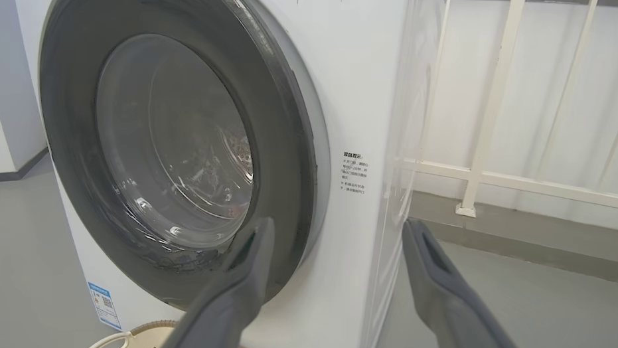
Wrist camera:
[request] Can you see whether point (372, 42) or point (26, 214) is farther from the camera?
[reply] point (26, 214)
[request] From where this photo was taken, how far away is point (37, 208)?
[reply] 119.0 cm
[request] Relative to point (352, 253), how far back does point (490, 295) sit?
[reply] 45.9 cm
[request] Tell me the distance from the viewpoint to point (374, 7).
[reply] 29.4 cm
